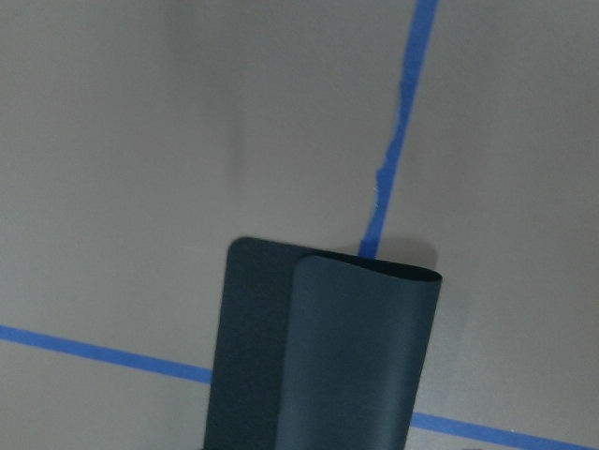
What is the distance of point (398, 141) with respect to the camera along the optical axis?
8.51 inches

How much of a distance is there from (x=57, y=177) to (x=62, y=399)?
6.01 inches

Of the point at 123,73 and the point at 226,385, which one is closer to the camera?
the point at 123,73

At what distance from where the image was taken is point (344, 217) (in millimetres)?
229

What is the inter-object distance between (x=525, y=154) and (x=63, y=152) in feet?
0.810

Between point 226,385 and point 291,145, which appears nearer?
point 291,145

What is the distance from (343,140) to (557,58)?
0.104 m

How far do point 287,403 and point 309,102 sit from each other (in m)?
0.174

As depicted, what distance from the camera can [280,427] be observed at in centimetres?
26.3

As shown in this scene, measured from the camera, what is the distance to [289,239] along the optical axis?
238 mm

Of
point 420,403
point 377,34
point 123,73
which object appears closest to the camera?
point 377,34

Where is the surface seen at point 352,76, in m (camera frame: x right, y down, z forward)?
(0.026, -0.072, 0.213)

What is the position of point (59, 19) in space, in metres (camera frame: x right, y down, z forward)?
(-0.128, -0.109, 0.229)

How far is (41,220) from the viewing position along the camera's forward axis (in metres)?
0.258

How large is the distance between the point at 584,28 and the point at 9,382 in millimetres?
395

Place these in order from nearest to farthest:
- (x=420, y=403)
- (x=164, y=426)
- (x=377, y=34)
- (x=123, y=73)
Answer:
(x=377, y=34)
(x=123, y=73)
(x=420, y=403)
(x=164, y=426)

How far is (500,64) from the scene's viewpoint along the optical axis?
0.201m

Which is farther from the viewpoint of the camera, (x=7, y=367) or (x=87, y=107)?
(x=7, y=367)

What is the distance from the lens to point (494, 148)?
0.209 meters

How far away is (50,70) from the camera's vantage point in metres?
0.236

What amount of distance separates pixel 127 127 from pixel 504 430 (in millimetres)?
275

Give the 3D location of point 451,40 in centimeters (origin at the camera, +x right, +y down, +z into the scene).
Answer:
(7.1, -8.6, 20.3)

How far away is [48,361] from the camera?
28.5 cm
